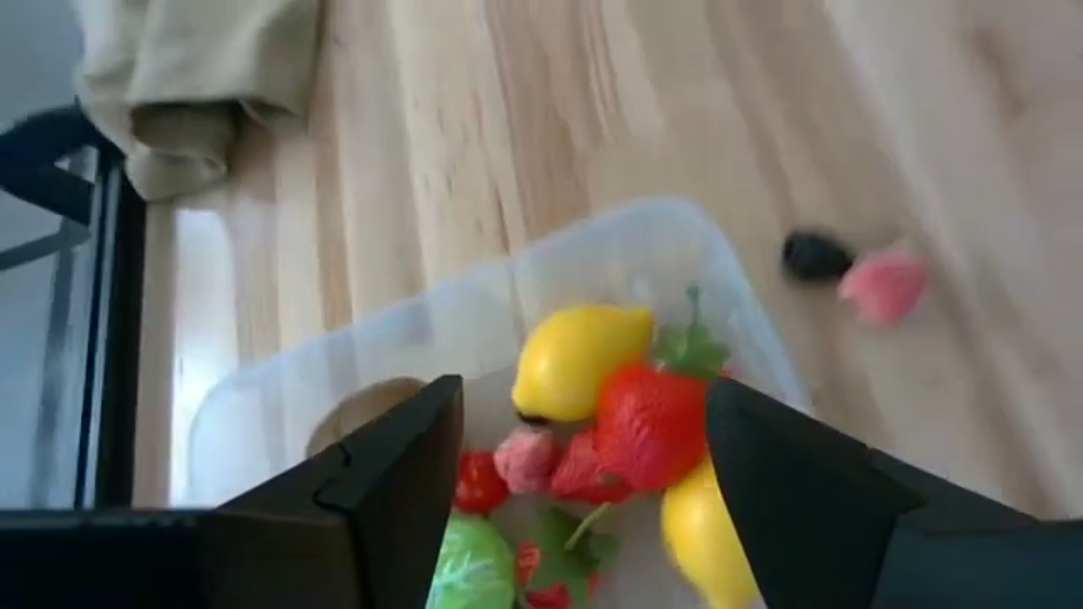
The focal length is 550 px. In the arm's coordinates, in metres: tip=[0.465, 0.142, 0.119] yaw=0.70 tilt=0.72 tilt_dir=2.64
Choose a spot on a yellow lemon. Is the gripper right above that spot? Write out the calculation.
Yellow lemon: pixel (577, 359)
Where the gripper would land: (650, 438)
Error right in the picture ≈ -0.025 m
Error up in the picture ≈ 0.029 m
Picture right, in the arm's axes = (cos(yaw), sin(yaw)) = (cos(0.70), sin(0.70)) = (0.765, 0.644)
Picture up, in the arm's axes = (-sin(yaw), cos(yaw)) = (-0.644, 0.765)
Move = error right · picture right + error up · picture up = -0.025 · (0.765, 0.644) + 0.029 · (-0.644, 0.765) = (-0.038, 0.006) m
New position = tip + move = (0.465, 0.142) + (-0.038, 0.006) = (0.427, 0.148) m
Distance to move = √((-0.038)² + 0.006²) = 0.038 m
Lined up (within 0.02 m)? 0.038 ≥ 0.02, so no
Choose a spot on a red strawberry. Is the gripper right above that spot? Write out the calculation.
Red strawberry: pixel (652, 422)
Where the gripper would land: (650, 438)
Error right in the picture ≈ 0.001 m
Error up in the picture ≈ 0.006 m
Picture right, in the arm's axes = (cos(yaw), sin(yaw)) = (cos(0.70), sin(0.70)) = (0.765, 0.644)
Picture up, in the arm's axes = (-sin(yaw), cos(yaw)) = (-0.644, 0.765)
Move = error right · picture right + error up · picture up = 0.001 · (0.765, 0.644) + 0.006 · (-0.644, 0.765) = (-0.003, 0.005) m
New position = tip + move = (0.465, 0.142) + (-0.003, 0.005) = (0.462, 0.147) m
Distance to move = √((-0.003)² + 0.005²) = 0.006 m
Lined up (within 0.02 m)? 0.006 < 0.02, so yes
